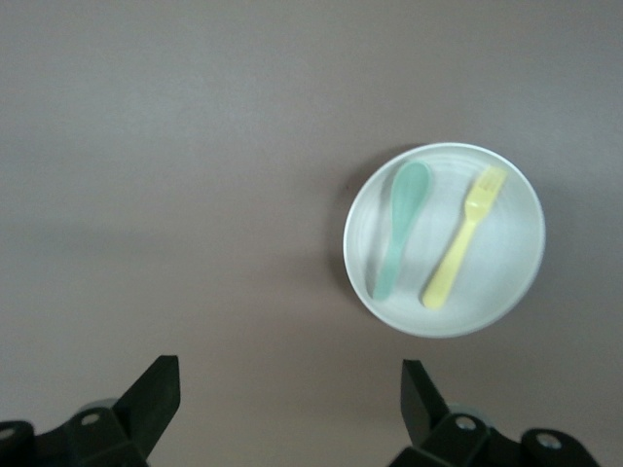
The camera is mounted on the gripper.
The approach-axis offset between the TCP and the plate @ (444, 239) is 24.2 centimetres.
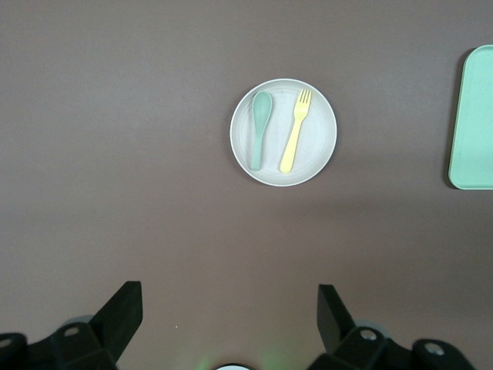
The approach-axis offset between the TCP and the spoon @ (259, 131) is 42.0 centimetres.
